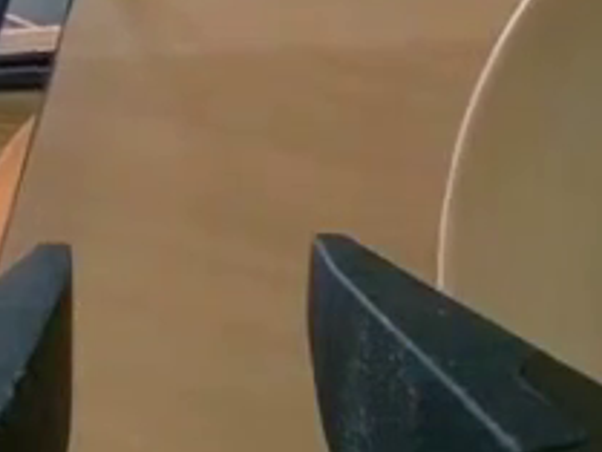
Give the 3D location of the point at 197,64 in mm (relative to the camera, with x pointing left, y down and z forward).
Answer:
(35, -54, 307)

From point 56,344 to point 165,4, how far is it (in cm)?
25.8

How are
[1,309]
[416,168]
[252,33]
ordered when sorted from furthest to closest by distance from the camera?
[252,33]
[416,168]
[1,309]

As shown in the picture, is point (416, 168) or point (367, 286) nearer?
point (367, 286)

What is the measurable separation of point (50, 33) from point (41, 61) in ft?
0.066

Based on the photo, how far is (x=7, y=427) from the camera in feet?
0.210

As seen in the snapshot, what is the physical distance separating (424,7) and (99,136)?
119 millimetres

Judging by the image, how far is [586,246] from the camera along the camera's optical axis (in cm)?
21.3

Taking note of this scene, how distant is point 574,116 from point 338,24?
93mm

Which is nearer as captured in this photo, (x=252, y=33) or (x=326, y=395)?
(x=326, y=395)

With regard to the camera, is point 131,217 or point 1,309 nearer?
point 1,309

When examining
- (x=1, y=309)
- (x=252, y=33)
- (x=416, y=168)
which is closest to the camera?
(x=1, y=309)

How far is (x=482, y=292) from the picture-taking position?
0.210 metres

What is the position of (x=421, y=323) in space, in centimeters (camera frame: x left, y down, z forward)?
(-1.0, 0.8, 8.5)

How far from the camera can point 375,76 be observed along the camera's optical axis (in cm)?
27.2

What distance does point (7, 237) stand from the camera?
0.327 metres

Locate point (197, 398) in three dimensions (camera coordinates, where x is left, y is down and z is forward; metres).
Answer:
(0.030, 0.048, 0.270)

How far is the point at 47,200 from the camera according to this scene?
0.322m

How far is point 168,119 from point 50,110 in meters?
0.057

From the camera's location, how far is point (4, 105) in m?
0.577

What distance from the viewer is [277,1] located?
29.9 cm

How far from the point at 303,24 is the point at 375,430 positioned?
0.718 feet

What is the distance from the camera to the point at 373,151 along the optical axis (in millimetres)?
266
